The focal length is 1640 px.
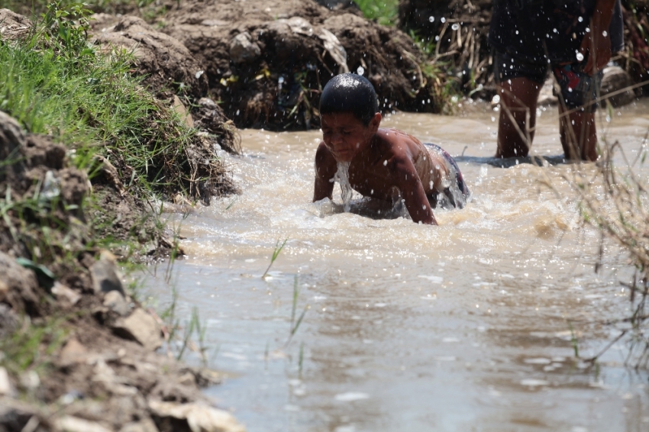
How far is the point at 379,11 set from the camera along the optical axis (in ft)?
64.2

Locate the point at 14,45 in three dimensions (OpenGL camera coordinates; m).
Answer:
(-1.65, 0.91, -8.74)

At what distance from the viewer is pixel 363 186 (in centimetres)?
978

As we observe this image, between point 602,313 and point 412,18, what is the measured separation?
13088mm

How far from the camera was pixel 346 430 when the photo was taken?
4008 millimetres

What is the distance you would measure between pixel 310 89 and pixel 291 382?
985 centimetres

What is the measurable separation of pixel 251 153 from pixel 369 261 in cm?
528

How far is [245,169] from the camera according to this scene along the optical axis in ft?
36.4

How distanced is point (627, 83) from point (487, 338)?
44.0ft

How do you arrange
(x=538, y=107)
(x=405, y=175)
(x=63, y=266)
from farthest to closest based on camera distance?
(x=538, y=107) > (x=405, y=175) > (x=63, y=266)

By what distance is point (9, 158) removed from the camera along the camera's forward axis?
4898mm

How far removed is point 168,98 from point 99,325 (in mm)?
5850

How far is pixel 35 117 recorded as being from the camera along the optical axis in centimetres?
574

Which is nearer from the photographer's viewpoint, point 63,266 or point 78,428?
point 78,428

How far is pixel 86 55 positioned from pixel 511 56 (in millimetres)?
4401

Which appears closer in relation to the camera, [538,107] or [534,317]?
[534,317]

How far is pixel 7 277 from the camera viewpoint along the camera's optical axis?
14.0ft

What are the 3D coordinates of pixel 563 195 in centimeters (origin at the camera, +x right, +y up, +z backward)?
(153, 13, -1053)

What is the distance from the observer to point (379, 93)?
51.0ft

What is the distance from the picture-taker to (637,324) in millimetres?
4879

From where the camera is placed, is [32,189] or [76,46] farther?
[76,46]

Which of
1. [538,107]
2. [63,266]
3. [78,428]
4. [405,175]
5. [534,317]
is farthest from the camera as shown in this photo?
[538,107]

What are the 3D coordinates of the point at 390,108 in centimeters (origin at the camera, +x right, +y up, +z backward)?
(64, 104, -1587)
